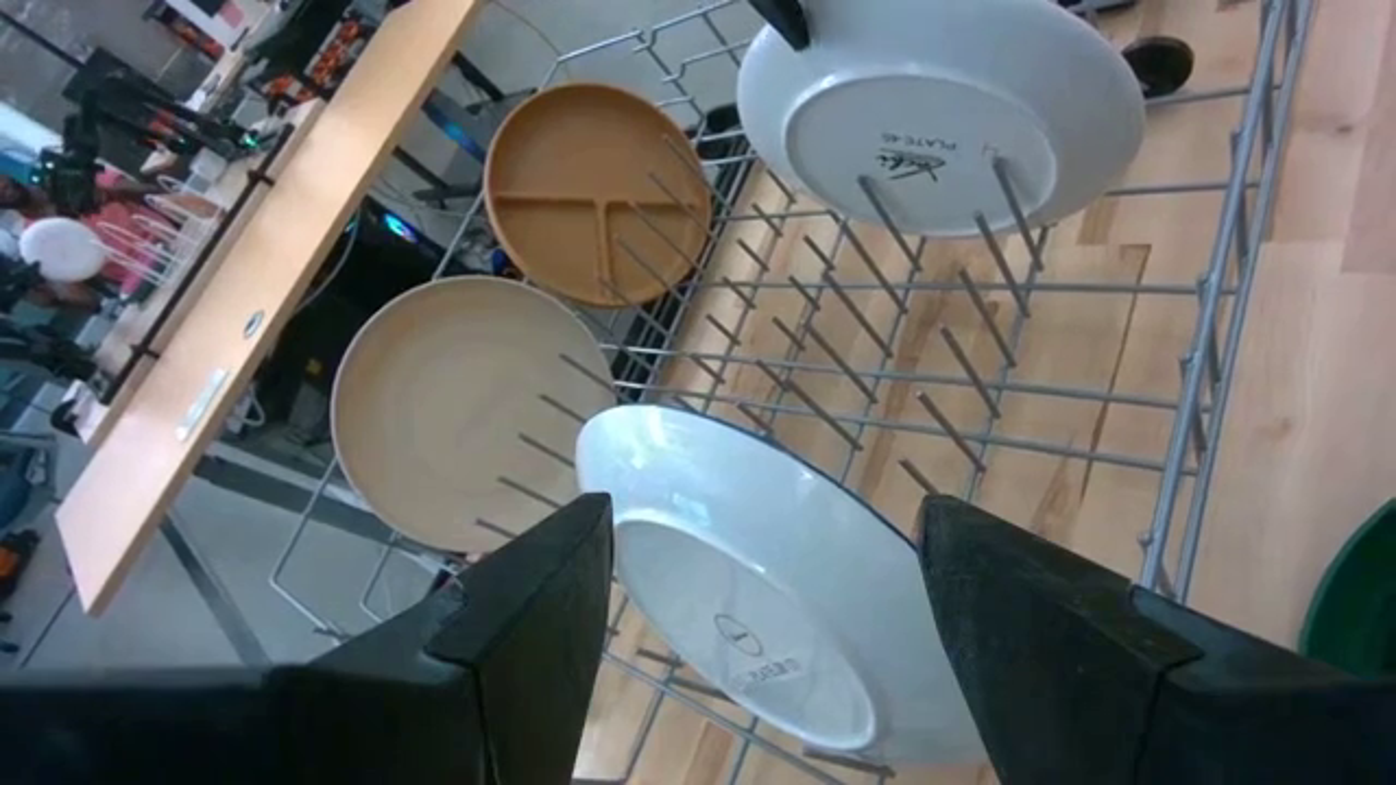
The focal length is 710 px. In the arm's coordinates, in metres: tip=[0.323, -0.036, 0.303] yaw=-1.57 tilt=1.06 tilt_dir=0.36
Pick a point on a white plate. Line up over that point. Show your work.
White plate: at (775, 576)
Going straight down, the gripper lands at: (1082, 763)
Gap right in the image ~ -0.058 m
Gap up in the image ~ 0.041 m
Image right, in the arm's axes = (cos(yaw), sin(yaw)) = (cos(-1.57), sin(-1.57)) = (0.001, -1.000)
Image up, in the arm's axes = (-sin(yaw), cos(yaw)) = (1.000, 0.001)
Move = gap right * image right + gap up * image up = -0.058 * (0.001, -1.000) + 0.041 * (1.000, 0.001) = (0.041, 0.058) m
Goal = tip + move = (0.323, -0.036) + (0.041, 0.058) = (0.364, 0.022) m
Length of the move = sqrt(0.041**2 + 0.058**2) = 0.071 m
Lined up to begin with (within 0.02 m)? 0.071 >= 0.02, so no
